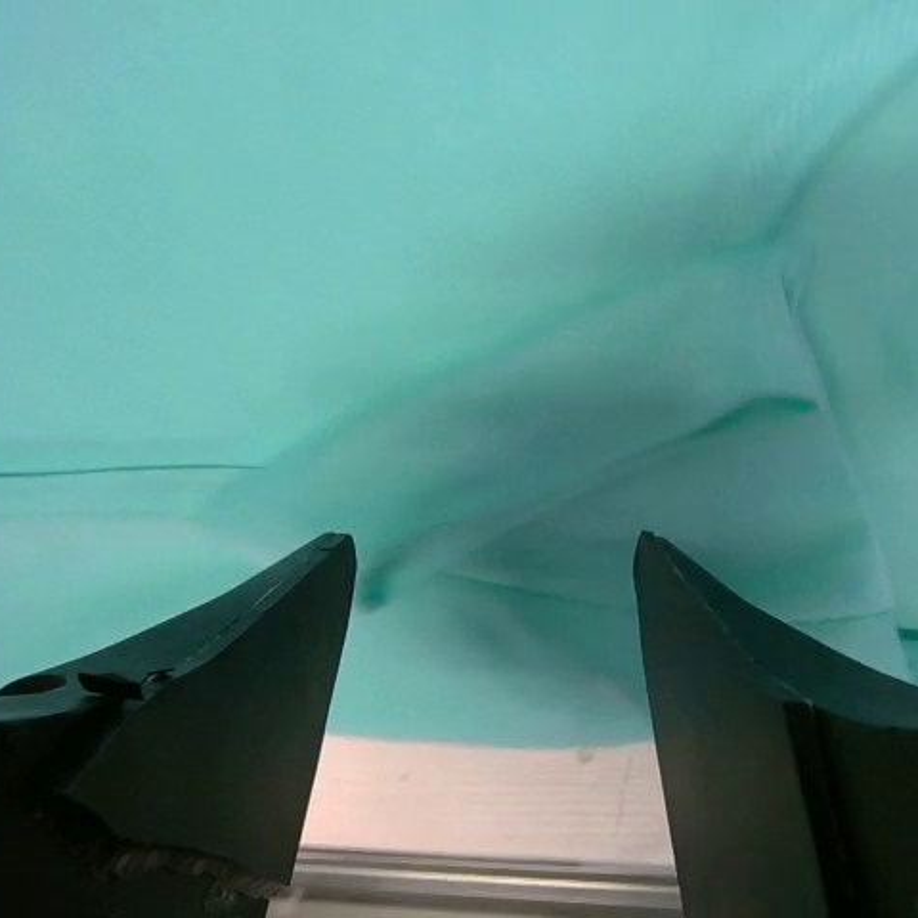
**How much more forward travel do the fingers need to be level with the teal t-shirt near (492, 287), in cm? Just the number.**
7.1

